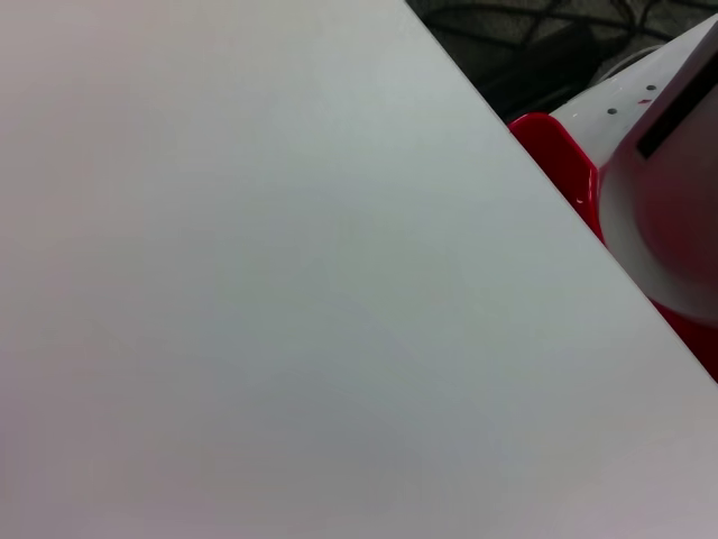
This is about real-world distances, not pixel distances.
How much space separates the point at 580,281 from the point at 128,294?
0.14 m

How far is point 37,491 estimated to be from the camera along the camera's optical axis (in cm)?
20.1

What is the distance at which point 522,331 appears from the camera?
213 mm

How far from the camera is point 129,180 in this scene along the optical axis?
0.746 feet

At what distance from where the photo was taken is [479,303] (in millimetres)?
215

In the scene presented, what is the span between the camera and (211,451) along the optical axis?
8.01 inches

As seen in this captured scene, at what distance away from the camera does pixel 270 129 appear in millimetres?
232

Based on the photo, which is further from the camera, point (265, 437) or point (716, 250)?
point (716, 250)

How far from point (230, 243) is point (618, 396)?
0.13 m

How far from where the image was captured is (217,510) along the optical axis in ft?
0.65

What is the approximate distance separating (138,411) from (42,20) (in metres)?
0.14

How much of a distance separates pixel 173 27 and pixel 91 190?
0.07m

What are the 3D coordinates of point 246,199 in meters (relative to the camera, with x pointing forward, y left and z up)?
(0.225, 0.035, 0.025)

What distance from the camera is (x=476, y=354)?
0.692ft

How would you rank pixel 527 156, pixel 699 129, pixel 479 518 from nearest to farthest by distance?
1. pixel 479 518
2. pixel 527 156
3. pixel 699 129

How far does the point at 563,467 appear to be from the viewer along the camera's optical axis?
20.2cm

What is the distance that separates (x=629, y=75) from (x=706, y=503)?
0.94 metres

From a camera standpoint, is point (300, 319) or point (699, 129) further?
point (699, 129)

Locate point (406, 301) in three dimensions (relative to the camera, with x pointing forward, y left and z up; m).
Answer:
(0.216, -0.017, -0.009)

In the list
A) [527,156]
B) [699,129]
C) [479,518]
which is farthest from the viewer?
[699,129]

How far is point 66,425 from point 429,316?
0.375ft

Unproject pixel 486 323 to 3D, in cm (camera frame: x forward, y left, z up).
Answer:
(21.4, -4.2, -1.6)
